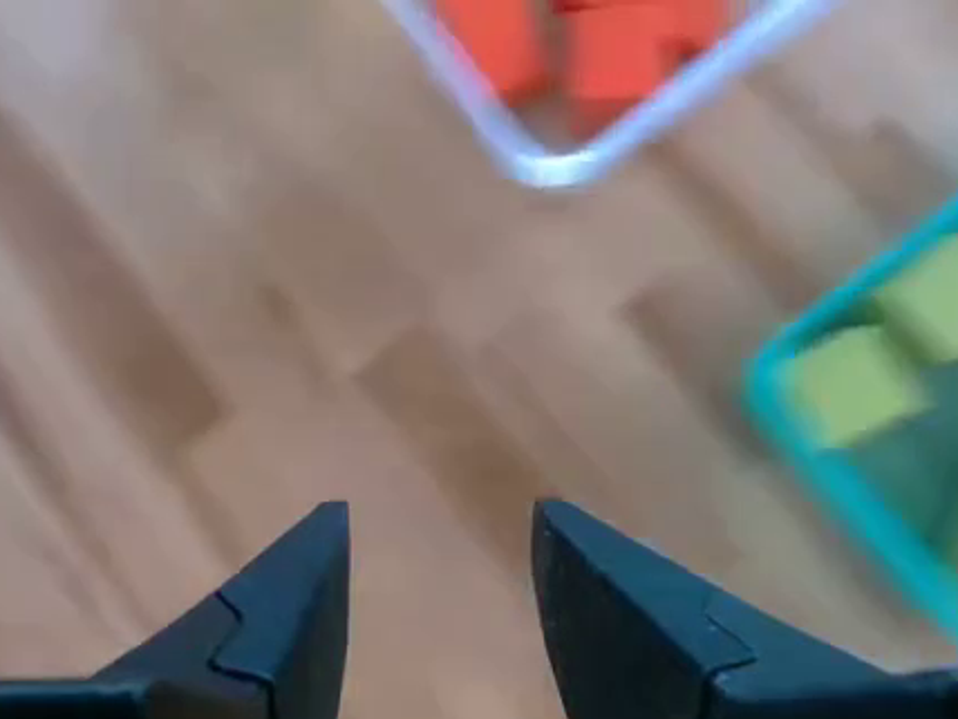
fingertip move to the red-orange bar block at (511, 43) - 3.6 centimetres right, 8.5 centimetres up, 18.8 centimetres forward
